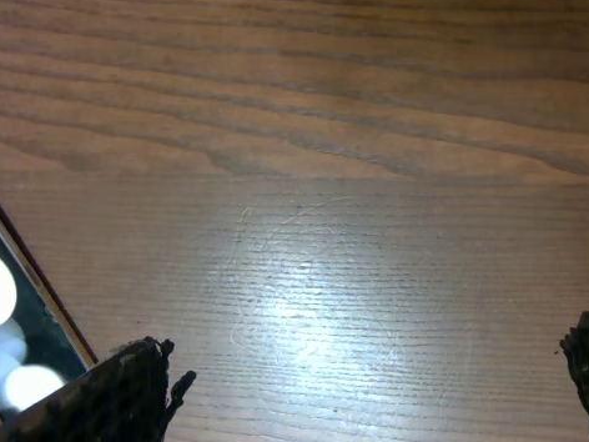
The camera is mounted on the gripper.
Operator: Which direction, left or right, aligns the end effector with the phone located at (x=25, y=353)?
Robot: Easy: left.
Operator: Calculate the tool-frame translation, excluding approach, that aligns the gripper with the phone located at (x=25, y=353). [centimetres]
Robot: It's 19.4 cm left and 10.2 cm down in the gripper's frame.
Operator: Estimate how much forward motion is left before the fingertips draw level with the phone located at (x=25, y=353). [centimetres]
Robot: 10.8 cm forward.
